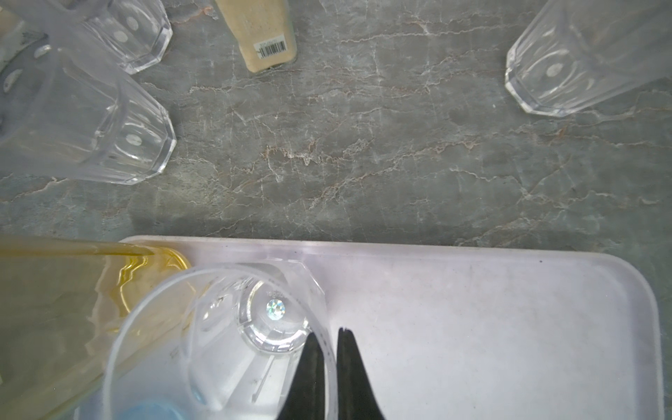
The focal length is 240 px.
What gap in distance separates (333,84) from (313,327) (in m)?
0.167

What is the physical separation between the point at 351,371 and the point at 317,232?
0.369 ft

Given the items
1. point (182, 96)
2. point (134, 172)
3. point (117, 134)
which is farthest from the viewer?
point (182, 96)

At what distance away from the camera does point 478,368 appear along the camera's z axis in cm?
16.2

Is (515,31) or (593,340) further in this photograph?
(515,31)

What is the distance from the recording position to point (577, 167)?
17.5cm

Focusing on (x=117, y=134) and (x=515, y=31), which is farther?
(x=515, y=31)

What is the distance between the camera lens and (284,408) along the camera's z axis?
0.059 meters

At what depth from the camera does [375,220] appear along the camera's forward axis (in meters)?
0.177

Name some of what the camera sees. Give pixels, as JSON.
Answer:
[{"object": "clear glass", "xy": [224, 338]}]

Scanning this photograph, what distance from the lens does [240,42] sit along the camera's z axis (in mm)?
159

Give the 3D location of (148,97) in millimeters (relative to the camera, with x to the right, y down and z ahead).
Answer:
(-129, -74, 169)

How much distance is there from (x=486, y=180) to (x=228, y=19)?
0.661 feet

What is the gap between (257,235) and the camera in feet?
0.587

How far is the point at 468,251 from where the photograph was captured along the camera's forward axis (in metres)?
0.165

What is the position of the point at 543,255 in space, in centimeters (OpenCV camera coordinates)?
(15.0, 3.1, 16.4)

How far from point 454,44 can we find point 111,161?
26.2 cm

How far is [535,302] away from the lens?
0.164 m
